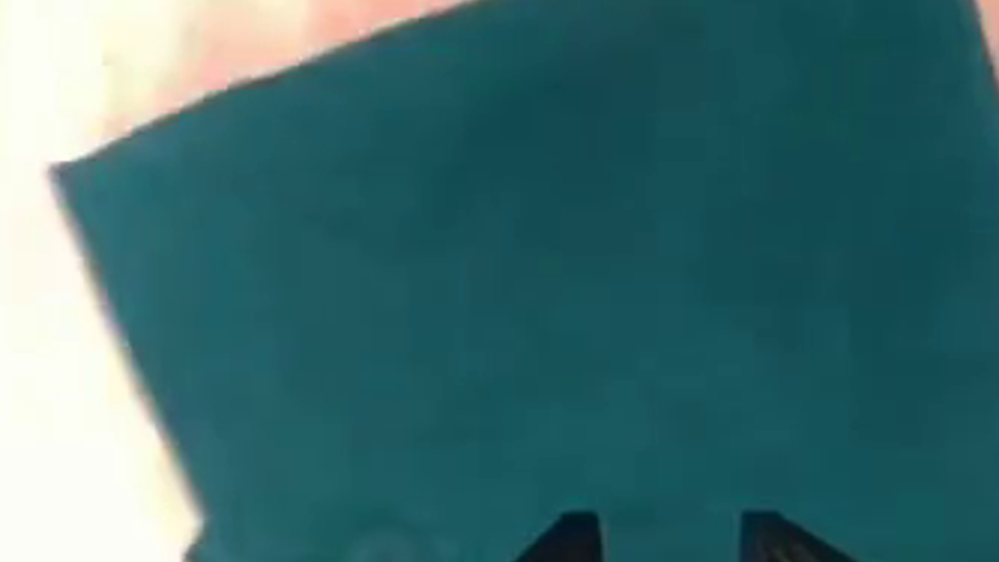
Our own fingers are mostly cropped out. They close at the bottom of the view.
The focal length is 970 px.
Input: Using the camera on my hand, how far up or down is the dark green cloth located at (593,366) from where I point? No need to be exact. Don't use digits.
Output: up: eleven millimetres
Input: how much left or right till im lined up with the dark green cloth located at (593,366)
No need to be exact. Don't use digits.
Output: left: seven millimetres
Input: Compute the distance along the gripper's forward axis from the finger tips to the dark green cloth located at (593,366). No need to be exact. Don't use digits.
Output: twenty-eight millimetres
